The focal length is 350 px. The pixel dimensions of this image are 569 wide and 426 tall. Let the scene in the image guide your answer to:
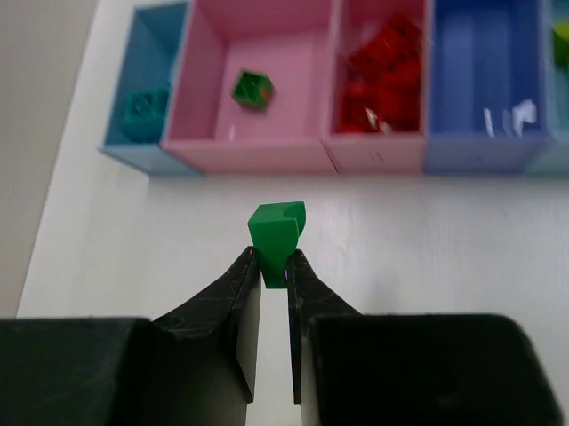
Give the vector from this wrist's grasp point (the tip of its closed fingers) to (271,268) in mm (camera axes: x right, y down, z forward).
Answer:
(0, 4, -8)

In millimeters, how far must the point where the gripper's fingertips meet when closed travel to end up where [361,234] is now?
179

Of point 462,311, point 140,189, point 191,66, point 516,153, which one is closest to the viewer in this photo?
point 516,153

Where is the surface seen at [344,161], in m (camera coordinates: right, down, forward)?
(0.049, -0.049, 0.299)

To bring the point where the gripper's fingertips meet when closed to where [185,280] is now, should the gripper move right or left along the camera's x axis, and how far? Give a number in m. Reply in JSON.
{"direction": "left", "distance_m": 0.099}

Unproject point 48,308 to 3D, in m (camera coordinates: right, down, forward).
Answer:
(-0.280, 0.106, 0.404)

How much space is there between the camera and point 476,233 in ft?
0.93

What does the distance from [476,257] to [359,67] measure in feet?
0.66

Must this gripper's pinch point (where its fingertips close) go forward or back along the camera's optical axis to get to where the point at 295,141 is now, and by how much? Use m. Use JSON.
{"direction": "forward", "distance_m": 0.123}

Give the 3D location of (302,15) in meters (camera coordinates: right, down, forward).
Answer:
(0.016, -0.207, 0.352)

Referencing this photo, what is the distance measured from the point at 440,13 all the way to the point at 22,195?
50.5 centimetres

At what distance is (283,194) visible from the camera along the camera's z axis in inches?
13.58

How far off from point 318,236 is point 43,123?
383mm

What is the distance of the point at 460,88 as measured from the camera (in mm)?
311

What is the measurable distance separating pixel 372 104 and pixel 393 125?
3.6cm

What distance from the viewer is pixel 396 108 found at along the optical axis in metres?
0.29

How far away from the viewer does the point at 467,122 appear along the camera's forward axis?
302 mm

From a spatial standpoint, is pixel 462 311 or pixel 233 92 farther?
pixel 233 92

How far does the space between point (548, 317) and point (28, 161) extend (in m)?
0.56

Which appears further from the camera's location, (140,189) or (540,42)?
(140,189)

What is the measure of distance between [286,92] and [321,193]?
118 mm

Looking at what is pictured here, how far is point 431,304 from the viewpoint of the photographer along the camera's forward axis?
28.3 cm

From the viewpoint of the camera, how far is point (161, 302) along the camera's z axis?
360mm

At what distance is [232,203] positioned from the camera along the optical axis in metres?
0.36

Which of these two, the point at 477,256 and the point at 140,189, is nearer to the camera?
the point at 477,256

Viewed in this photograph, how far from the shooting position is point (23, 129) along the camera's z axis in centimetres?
41.5

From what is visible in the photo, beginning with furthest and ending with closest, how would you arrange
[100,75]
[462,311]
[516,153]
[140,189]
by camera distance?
[100,75], [140,189], [462,311], [516,153]
